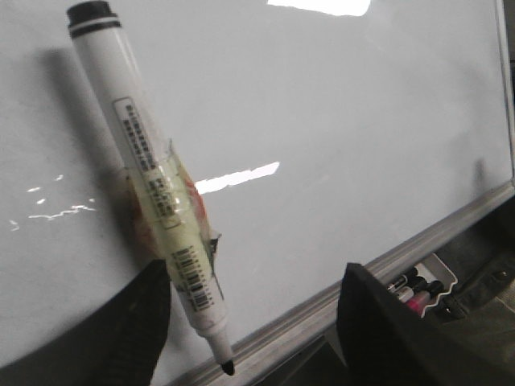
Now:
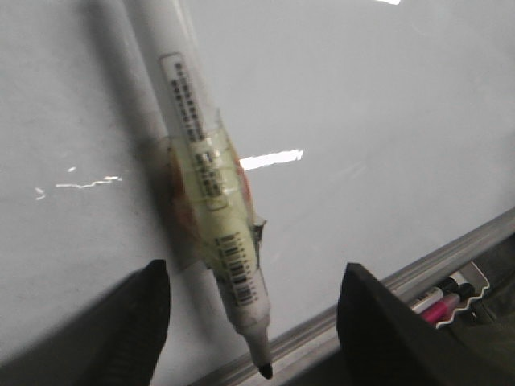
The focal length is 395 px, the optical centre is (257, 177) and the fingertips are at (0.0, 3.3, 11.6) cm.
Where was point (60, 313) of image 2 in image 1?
[38, 329]
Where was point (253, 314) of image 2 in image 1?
[211, 317]
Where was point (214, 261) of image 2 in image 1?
[173, 273]
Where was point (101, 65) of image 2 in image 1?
[64, 109]
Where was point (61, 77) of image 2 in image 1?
[29, 123]
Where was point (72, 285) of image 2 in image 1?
[47, 304]
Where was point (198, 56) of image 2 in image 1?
[147, 98]
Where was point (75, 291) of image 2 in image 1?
[49, 309]
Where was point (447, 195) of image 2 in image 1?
[398, 197]
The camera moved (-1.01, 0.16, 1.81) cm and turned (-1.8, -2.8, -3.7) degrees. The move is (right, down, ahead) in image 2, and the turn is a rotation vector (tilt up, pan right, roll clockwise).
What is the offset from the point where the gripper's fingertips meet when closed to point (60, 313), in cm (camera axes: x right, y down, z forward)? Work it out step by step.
In image 1: (38, 329)
Lens distortion: small
Without the rotation = (38, 329) rotated by (1.8, 2.8, 3.7) degrees = (56, 298)
Parallax in y = 298 - 313 = -15 px
Pixels from centre = 298 - 177 = 121 px
Depth = (focal length * move down - pixels from centre * move ahead) / parallax = (395 * 0.16 - 121 * 1.81) / (-15) = (63.2 - 219.01) / (-15) = -155.81 / (-15) = 10.4 cm
Right of the camera = (x - centre x) * depth / focal length = (60 - 257) * 10.4 / 395 = -5.2 cm
Down from the camera = (y - centre y) * depth / focal length = (313 - 177) * 10.4 / 395 = 3.6 cm
From the fingertips = (right, down, depth) - fingertips = (-5.2, 3.6, 10.4) - (0.0, 3.3, 11.6) = (-5.2, 0.3, -1.2) cm
Between the fingers? no
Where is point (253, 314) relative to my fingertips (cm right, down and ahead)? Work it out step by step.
In image 1: (211, 317)
Lens distortion: small
Without the rotation = (211, 317) rotated by (1.8, 2.8, 3.7) degrees = (222, 300)
Parallax in x = 222 - 253 = -31 px
Pixels from centre = 222 - 257 = -35 px
Depth = (focal length * move right - pixels from centre * move ahead) / parallax = (395 * (-1.01) - (-35) * 1.81) / (-31) = (-398.95 - (-63.35)) / (-31) = -335.6 / (-31) = 10.8 cm
Right of the camera = (x - centre x) * depth / focal length = (253 - 257) * 10.8 / 395 = -0.1 cm
Down from the camera = (y - centre y) * depth / focal length = (314 - 177) * 10.8 / 395 = 3.7 cm
From the fingertips = (right, down, depth) - fingertips = (-0.1, 3.7, 10.8) - (0.0, 3.3, 11.6) = (-0.1, 0.4, -0.8) cm
Between the fingers? yes
